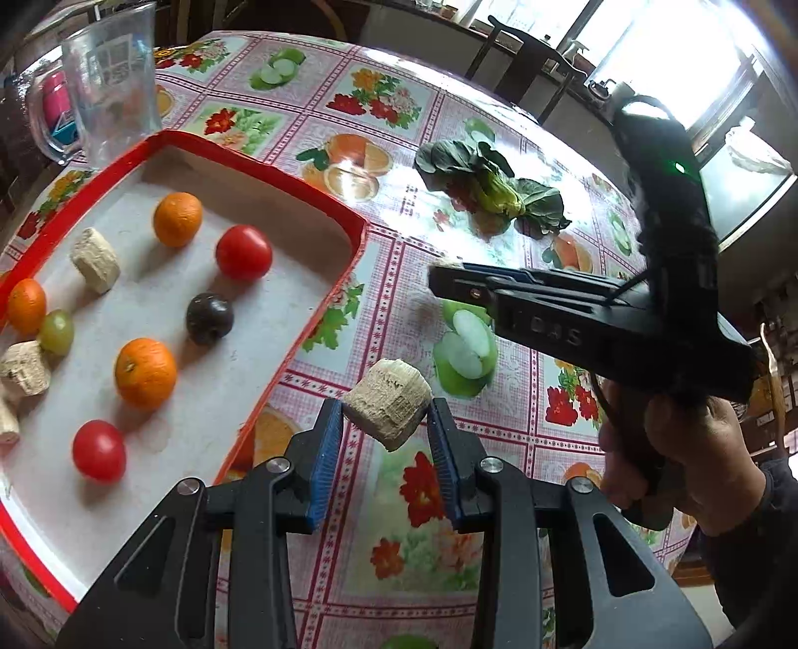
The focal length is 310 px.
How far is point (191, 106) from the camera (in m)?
0.209
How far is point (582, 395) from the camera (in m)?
0.223
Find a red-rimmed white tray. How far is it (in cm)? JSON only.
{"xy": [325, 233], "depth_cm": 19.2}
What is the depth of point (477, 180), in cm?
25.9
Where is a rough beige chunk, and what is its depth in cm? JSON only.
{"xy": [386, 404], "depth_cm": 11.1}
